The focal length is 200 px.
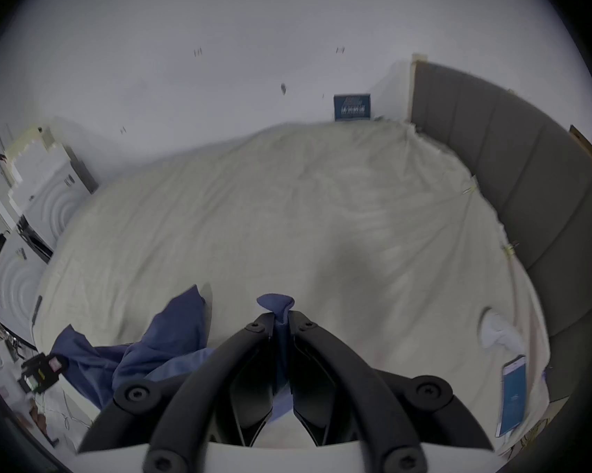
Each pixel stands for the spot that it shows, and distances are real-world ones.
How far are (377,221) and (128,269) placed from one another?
630 mm

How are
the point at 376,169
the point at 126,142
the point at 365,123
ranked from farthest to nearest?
the point at 126,142
the point at 365,123
the point at 376,169

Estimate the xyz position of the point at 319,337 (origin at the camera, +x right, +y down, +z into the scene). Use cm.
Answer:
(1.0, 4.3, 7.7)

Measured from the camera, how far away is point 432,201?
0.390 meters

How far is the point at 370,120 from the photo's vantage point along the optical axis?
2.657ft

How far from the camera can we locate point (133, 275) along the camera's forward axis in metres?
0.386

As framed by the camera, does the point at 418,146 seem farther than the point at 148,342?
Yes

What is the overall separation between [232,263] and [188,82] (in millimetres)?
899

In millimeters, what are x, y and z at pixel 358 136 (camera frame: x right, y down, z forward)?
(233, -361, 638)

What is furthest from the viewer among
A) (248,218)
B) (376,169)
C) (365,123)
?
(365,123)

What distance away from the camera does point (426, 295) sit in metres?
0.276

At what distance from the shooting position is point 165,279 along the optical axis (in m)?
0.373

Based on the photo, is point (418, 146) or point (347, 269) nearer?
point (347, 269)

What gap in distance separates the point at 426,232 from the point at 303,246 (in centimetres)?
25.4

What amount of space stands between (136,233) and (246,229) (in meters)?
0.389

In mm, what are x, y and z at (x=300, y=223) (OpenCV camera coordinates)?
(10, -28, 420)

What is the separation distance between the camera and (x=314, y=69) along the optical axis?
0.644m

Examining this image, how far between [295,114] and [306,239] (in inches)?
28.25

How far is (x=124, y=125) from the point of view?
28.96 inches

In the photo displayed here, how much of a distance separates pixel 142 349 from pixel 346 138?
80.0 cm

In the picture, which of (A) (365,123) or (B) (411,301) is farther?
(A) (365,123)

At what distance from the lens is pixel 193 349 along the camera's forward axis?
10.36 inches

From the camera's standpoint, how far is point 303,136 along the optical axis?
0.687 meters
